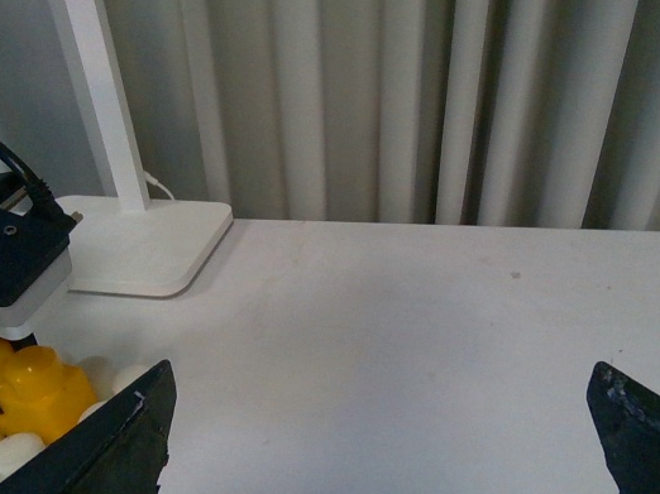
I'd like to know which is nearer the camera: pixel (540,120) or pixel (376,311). pixel (376,311)
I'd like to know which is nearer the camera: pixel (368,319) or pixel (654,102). pixel (368,319)
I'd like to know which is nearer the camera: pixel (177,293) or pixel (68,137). pixel (177,293)
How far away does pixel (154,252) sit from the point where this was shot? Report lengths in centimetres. 45.2 cm
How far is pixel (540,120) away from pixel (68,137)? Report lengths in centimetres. 52.0 cm
